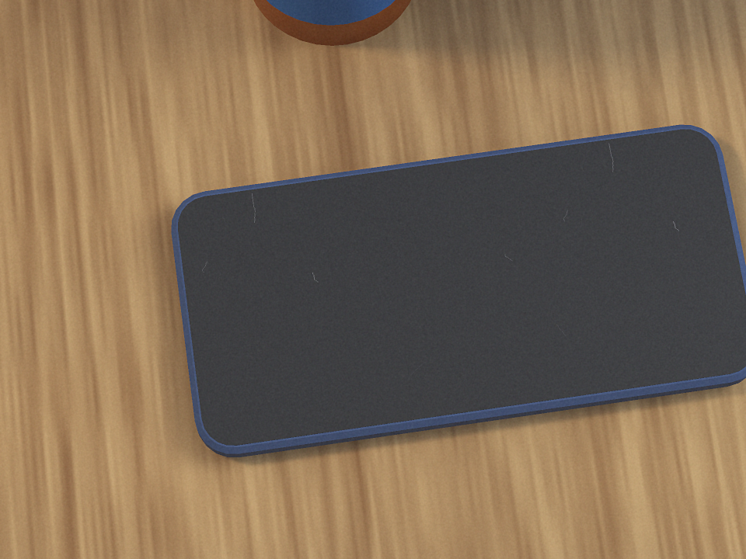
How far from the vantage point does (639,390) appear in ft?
1.764

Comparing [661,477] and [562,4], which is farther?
[562,4]

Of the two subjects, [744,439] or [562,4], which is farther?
[562,4]

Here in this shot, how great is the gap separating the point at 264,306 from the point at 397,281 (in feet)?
0.121

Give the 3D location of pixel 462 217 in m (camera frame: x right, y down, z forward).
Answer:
(0.025, -0.017, 0.551)

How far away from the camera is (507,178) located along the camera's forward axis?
0.554 m

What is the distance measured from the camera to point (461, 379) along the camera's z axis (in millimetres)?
538

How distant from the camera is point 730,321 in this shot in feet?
1.779

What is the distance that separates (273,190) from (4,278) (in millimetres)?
78

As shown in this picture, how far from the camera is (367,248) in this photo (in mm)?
548

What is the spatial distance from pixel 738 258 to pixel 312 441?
0.126 metres

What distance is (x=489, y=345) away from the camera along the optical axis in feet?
1.774

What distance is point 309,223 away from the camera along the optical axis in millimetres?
550

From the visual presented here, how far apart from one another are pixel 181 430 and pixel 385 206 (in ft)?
0.272

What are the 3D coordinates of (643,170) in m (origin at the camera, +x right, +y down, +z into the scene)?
(0.075, -0.030, 0.554)

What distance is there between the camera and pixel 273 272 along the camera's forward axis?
0.547 metres
